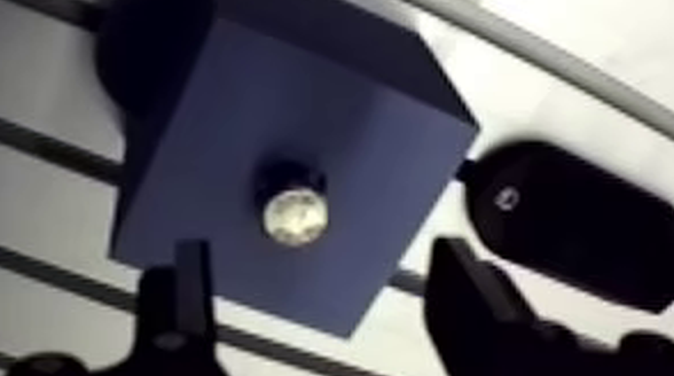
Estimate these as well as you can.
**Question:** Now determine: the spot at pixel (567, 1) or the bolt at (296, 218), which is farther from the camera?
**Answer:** the spot at pixel (567, 1)

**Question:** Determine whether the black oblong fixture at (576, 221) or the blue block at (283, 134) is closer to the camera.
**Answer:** the blue block

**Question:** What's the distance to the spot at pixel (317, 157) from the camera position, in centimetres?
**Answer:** 22.3 cm

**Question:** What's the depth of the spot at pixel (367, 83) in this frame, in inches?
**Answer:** 8.5 in

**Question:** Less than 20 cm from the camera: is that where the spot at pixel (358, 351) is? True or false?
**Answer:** false

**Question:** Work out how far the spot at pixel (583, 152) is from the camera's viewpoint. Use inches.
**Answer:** 12.5 in

